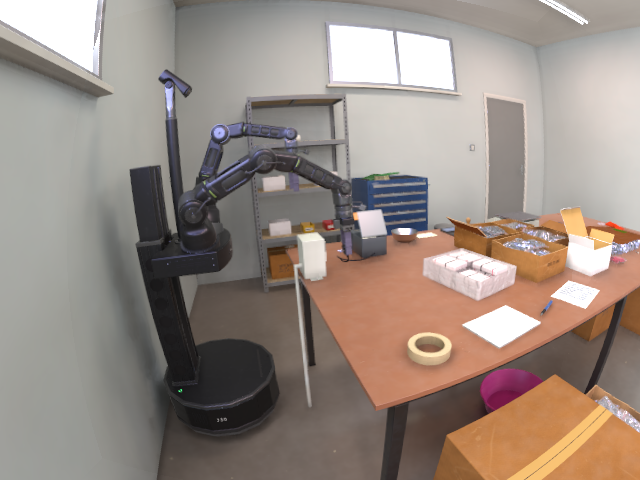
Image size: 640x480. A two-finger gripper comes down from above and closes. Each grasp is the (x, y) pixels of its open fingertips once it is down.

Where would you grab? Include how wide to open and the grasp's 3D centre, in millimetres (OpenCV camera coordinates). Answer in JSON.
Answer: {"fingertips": [[432, 346], [455, 346]], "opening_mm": 61, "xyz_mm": [318, 275, 757]}

